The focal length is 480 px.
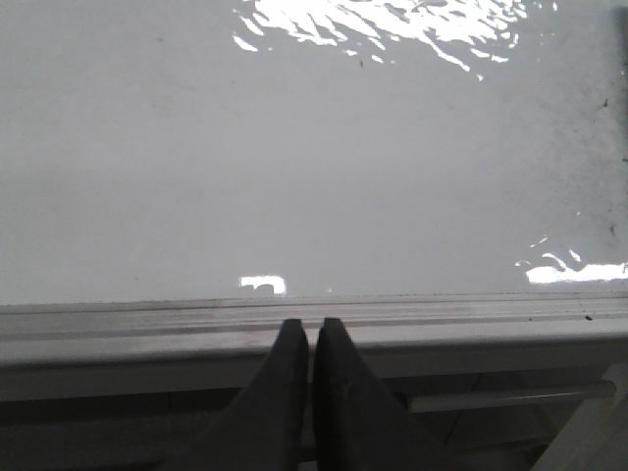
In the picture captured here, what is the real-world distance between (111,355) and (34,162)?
72mm

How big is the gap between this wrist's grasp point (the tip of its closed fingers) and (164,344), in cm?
6.7

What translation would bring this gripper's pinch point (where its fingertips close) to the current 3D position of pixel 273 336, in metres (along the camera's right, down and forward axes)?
(-0.014, 0.009, 0.054)

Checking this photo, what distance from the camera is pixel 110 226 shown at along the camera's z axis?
0.17 metres

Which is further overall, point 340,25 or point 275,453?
point 340,25

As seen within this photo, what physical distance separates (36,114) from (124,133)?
1.15 inches

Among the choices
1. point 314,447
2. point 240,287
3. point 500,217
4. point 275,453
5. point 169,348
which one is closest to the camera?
point 275,453

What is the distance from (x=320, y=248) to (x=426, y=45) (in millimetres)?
97

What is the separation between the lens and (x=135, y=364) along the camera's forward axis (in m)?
0.16

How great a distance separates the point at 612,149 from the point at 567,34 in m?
0.06

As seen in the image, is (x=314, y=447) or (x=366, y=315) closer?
(x=314, y=447)

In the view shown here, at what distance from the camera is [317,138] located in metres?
0.19

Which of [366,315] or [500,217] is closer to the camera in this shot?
[366,315]

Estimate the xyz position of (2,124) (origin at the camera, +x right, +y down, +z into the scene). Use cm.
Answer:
(-10.8, -3.2, 16.9)

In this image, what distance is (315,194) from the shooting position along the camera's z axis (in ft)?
0.62

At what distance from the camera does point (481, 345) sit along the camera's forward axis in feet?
0.62

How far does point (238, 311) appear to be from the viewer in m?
0.18

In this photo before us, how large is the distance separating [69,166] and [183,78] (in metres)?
0.05

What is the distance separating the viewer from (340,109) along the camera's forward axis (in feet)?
0.64

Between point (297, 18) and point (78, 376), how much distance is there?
0.15 m

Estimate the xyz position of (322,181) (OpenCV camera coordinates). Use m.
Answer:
(0.003, -0.014, 0.191)

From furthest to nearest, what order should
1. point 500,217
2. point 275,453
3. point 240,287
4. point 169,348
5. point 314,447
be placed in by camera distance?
point 500,217
point 240,287
point 169,348
point 314,447
point 275,453

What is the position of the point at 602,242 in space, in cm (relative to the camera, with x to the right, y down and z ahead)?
(12.7, 1.2, 21.5)

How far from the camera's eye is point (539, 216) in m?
0.21

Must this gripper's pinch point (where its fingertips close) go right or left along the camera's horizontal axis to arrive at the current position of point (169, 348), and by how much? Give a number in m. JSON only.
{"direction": "left", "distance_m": 0.047}

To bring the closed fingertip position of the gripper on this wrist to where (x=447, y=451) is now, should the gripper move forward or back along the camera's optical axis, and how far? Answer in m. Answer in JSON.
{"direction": "back", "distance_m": 0.049}

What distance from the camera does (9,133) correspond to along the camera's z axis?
16.9cm
